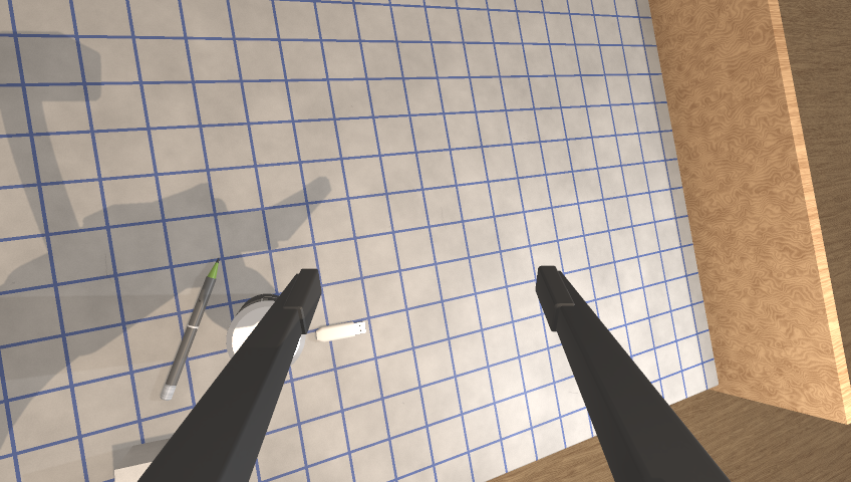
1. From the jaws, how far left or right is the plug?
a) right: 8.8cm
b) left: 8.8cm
b) left: 8.8cm
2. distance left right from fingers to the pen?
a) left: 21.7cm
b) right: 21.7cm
a) left: 21.7cm
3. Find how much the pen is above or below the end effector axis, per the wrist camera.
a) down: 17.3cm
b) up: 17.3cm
a) down: 17.3cm
